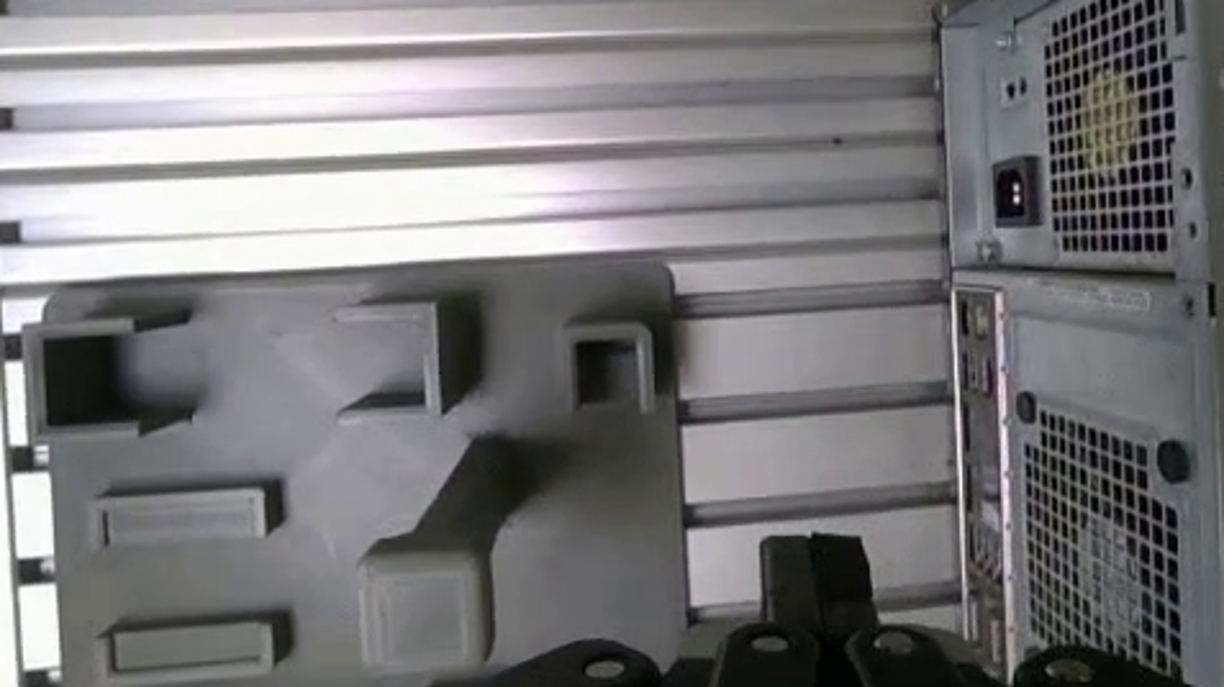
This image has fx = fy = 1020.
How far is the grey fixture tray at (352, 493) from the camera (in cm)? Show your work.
True size ~ 21.7 cm
Edge pixels: (58, 569), (682, 515)
Size in pixels = sqrt((682 - 58)**2 + (569 - 515)**2) = 626 px
Depth = focal length * true size / size in pixels = 1020 * 21.7 / 626 = 35.4 cm
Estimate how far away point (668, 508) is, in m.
0.374
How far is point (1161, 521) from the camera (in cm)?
24.6
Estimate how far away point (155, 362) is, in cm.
35.0
